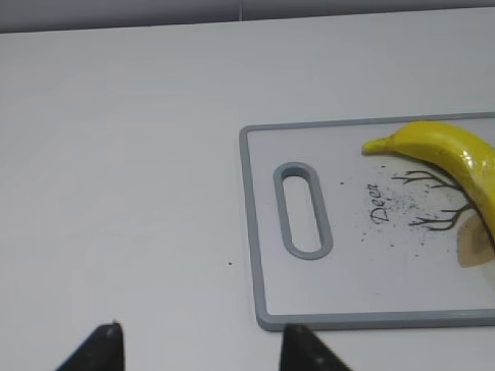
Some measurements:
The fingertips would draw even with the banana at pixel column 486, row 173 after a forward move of 29.8 centimeters.
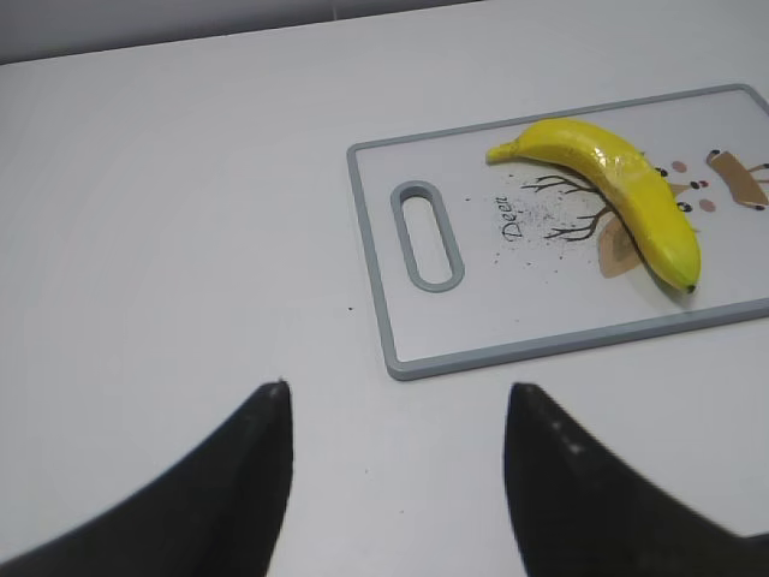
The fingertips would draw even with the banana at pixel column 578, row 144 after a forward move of 35.5 centimeters.
